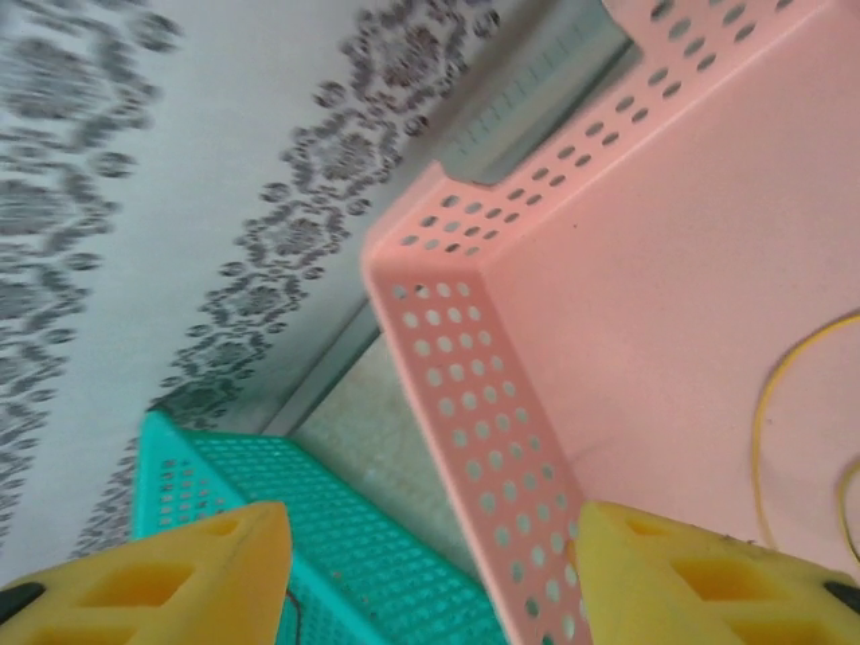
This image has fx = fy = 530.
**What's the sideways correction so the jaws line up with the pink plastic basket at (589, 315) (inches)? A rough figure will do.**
3 to the right

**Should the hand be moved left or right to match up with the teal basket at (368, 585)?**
left

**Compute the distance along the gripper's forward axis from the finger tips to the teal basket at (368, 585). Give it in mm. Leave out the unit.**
119

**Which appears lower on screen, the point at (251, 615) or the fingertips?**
the point at (251, 615)

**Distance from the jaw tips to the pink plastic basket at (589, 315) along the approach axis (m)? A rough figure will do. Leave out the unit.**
0.17

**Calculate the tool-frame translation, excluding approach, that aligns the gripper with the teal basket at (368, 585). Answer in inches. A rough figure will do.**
1 to the left; 7 down

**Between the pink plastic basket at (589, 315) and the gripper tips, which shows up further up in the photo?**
the pink plastic basket at (589, 315)

